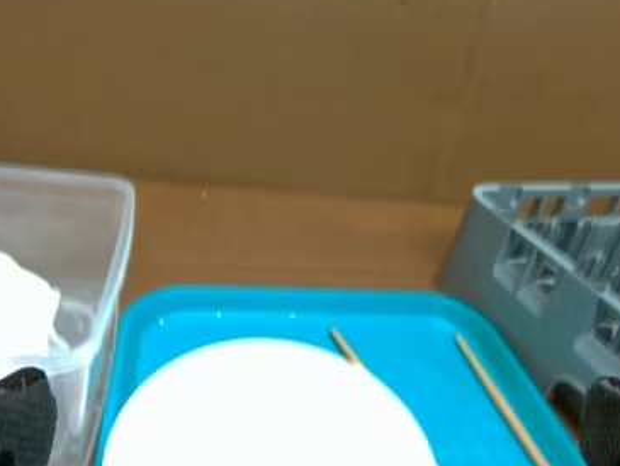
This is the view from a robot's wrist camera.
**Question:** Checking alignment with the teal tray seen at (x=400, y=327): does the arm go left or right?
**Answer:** right

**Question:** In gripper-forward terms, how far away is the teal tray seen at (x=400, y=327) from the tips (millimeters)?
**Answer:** around 303 mm

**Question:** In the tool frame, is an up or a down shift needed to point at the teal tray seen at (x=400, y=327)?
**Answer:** down

